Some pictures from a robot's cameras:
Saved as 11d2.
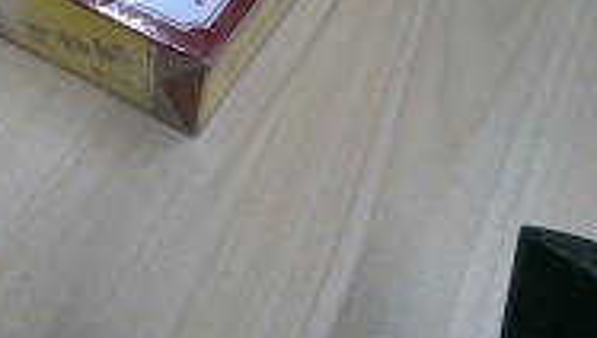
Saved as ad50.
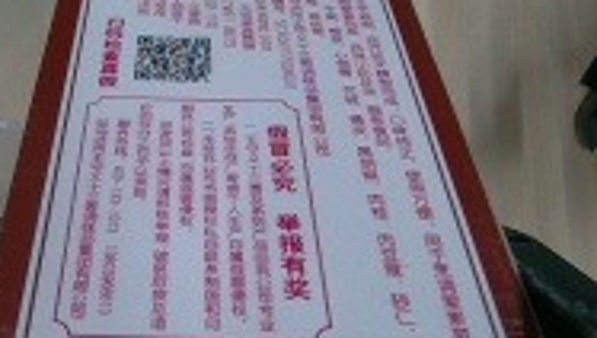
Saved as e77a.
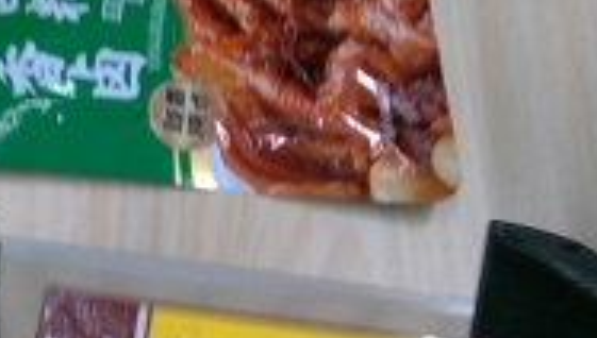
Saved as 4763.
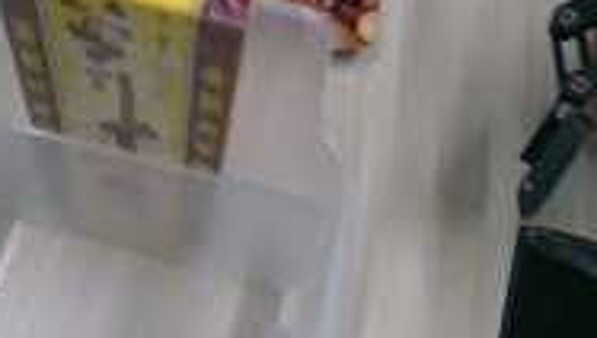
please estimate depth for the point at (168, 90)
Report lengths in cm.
17.4

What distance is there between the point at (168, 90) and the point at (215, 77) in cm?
1.4

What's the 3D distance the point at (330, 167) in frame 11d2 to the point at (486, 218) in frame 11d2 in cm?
3.4

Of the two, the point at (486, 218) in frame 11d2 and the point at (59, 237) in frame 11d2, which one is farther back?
point at (486, 218) in frame 11d2

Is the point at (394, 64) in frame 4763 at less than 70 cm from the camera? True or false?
True

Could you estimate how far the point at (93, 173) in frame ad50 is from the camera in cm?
7.5

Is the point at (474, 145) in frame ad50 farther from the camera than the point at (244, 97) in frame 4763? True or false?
True

